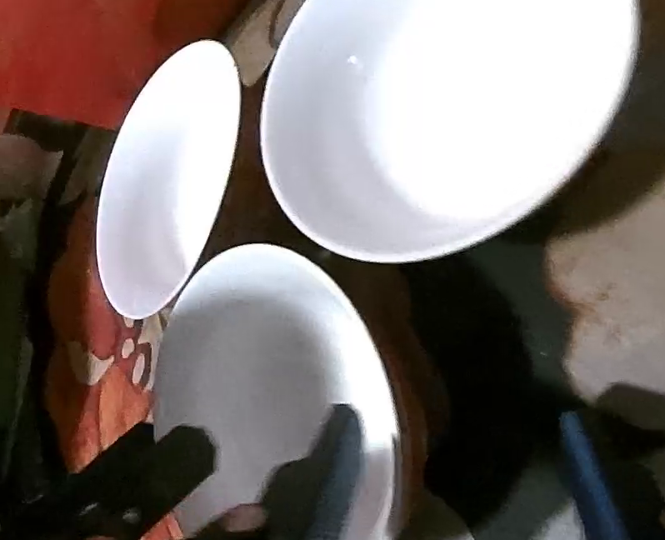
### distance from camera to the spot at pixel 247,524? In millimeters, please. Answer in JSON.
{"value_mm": 80}

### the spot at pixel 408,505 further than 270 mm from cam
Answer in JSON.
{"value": false}

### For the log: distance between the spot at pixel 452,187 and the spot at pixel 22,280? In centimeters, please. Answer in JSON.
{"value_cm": 49.0}

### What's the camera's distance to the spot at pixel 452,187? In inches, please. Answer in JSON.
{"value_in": 5.8}

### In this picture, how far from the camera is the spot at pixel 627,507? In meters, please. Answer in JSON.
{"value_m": 0.070}

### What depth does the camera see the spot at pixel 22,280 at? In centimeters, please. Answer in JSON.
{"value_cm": 46.9}

